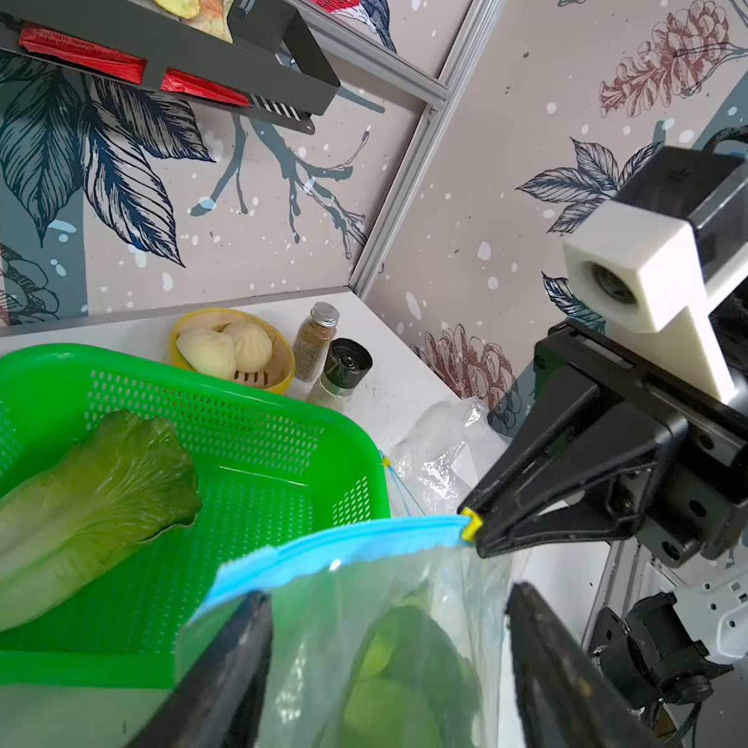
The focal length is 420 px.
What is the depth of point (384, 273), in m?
1.008
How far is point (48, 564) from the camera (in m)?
0.295
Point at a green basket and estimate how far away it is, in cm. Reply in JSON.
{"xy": [290, 474], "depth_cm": 52.0}
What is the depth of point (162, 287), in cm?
67.1
